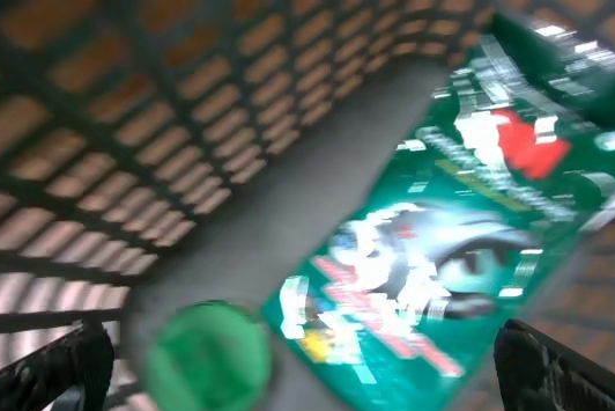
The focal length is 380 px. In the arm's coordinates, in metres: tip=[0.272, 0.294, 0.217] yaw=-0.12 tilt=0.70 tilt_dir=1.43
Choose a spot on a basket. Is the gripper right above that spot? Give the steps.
Basket: at (52, 139)
Where the gripper would land: (299, 317)
Error right in the picture: about -0.096 m
Error up in the picture: about 0.069 m
Picture right, in the arm's axes = (cos(yaw), sin(yaw)) = (cos(-0.12), sin(-0.12)) = (0.993, -0.120)
Picture up, in the arm's axes = (-sin(yaw), cos(yaw)) = (0.120, 0.993)
Move = error right * picture right + error up * picture up = -0.096 * (0.993, -0.120) + 0.069 * (0.120, 0.993) = (-0.087, 0.080) m
Goal = tip + move = (0.272, 0.294) + (-0.087, 0.080) = (0.185, 0.374) m
Length of the move = sqrt((-0.087)^2 + 0.080^2) = 0.118 m
Lined up (within 0.02 m)? 0.118 >= 0.02, so no
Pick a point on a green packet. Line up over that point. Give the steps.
Green packet: at (432, 255)
Where the gripper would land: (299, 317)
Error right in the picture: about 0.090 m
Error up in the picture: about 0.041 m
Picture right, in the arm's axes = (cos(yaw), sin(yaw)) = (cos(-0.12), sin(-0.12)) = (0.993, -0.120)
Picture up, in the arm's axes = (-sin(yaw), cos(yaw)) = (0.120, 0.993)
Move = error right * picture right + error up * picture up = 0.090 * (0.993, -0.120) + 0.041 * (0.120, 0.993) = (0.094, 0.030) m
Goal = tip + move = (0.272, 0.294) + (0.094, 0.030) = (0.366, 0.324) m
Length of the move = sqrt(0.094^2 + 0.030^2) = 0.099 m
Already lined up (within 0.02 m)? 0.099 >= 0.02, so no
